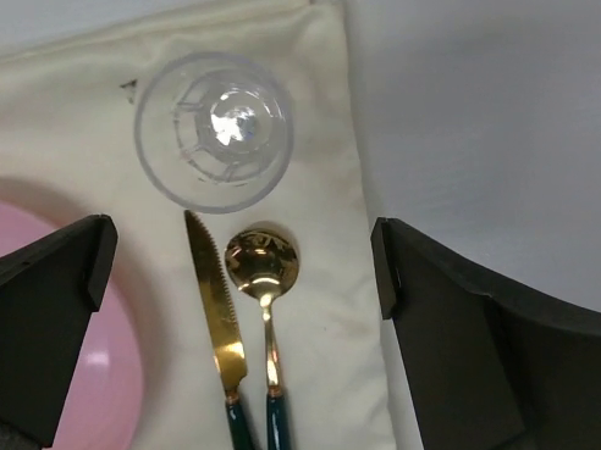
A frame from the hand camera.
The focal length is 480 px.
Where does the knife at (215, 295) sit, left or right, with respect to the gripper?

It's left for the knife at (215, 295).

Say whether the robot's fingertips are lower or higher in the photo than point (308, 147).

In the photo, the robot's fingertips appear lower than point (308, 147).

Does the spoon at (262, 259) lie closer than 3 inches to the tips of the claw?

No

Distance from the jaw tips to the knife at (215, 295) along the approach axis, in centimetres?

3.7 centimetres from the fingertips.

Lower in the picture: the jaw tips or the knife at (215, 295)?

In the picture, the knife at (215, 295) appears lower than the jaw tips.

